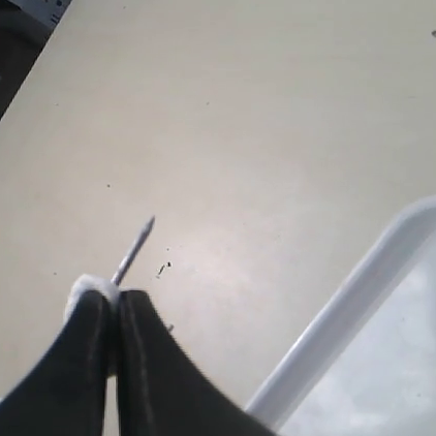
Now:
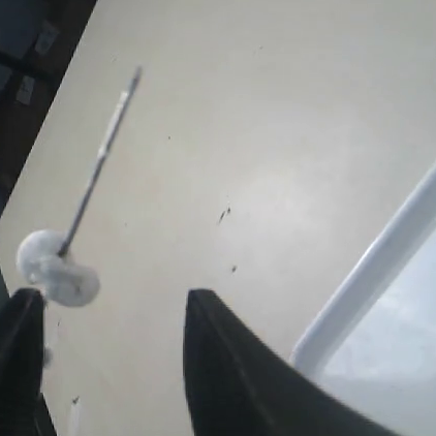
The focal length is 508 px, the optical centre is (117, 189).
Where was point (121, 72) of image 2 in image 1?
[62, 116]
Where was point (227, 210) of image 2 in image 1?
[167, 264]
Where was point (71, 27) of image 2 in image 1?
[15, 75]
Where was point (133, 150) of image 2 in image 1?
[69, 195]
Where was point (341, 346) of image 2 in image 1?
[287, 422]
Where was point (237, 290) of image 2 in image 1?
hidden
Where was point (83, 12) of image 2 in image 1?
[27, 62]
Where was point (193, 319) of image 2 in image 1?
on the gripper
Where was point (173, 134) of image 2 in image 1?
[112, 181]
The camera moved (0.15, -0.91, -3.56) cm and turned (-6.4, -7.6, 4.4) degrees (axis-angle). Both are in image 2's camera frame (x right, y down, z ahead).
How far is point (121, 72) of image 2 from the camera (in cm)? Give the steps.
Same point in image 1: (62, 116)
Lens distortion: small
With the camera's turn undone = (62, 116) rotated by (6.4, 7.6, -4.4) degrees = (121, 59)
Parallax in y = 59 - 72 = -13 px
Pixels from centre = 59 - 189 = -130 px
Depth = (focal length * move down - pixels from centre * move ahead) / parallax = (508 * (-0.91) - (-130) * (-3.56)) / (-13) = (-462.28 - 462.8) / (-13) = -925.08 / (-13) = 71.2 cm
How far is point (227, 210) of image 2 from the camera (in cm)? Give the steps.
Same point in image 1: (167, 264)
Lens distortion: small
With the camera's turn undone = (167, 264) rotated by (6.4, 7.6, -4.4) degrees = (239, 201)
Parallax in x = 239 - 227 = 12 px
Pixels from centre = 239 - 117 = 122 px
Depth = (focal length * move right - pixels from centre * move ahead) / parallax = (508 * 0.15 - 122 * (-3.56)) / 12 = (76.2 - (-434.32)) / 12 = 510.52 / 12 = 42.5 cm
